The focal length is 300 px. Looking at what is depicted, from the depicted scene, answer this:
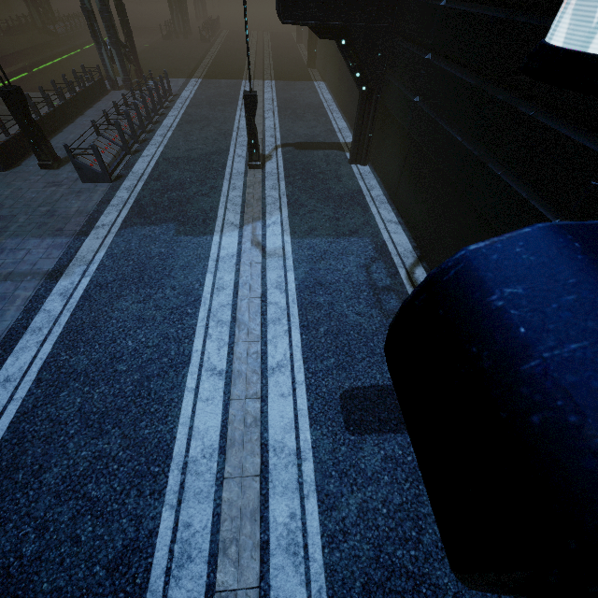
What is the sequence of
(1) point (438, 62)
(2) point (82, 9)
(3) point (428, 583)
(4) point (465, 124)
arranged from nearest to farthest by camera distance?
(3) point (428, 583) → (4) point (465, 124) → (1) point (438, 62) → (2) point (82, 9)

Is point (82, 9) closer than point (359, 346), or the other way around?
point (359, 346)

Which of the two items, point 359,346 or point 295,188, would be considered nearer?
point 359,346

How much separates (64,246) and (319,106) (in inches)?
616

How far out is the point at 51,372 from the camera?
18.6 feet

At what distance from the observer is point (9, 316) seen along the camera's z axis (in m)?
6.53

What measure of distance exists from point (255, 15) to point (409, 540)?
70228 millimetres

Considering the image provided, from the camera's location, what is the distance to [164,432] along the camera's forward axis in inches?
198

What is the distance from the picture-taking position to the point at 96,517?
4.23 metres

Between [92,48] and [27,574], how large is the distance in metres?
45.6

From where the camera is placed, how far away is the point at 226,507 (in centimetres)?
433

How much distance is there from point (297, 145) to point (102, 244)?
9269mm

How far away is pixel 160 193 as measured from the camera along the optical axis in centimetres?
1023

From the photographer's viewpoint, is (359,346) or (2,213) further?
(2,213)

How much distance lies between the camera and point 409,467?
4793mm

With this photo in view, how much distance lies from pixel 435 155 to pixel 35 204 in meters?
12.0

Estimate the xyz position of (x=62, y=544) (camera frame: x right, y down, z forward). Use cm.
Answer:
(-318, 329, 402)

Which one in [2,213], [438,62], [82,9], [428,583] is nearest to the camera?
[428,583]

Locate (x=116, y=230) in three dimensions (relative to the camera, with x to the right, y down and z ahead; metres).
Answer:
(-5.35, -2.01, 8.76)

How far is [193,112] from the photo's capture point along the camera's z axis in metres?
16.0

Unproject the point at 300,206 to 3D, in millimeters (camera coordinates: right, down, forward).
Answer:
(47, -3119, 10031)

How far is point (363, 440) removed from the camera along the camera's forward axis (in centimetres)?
505

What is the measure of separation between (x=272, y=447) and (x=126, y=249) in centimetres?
656
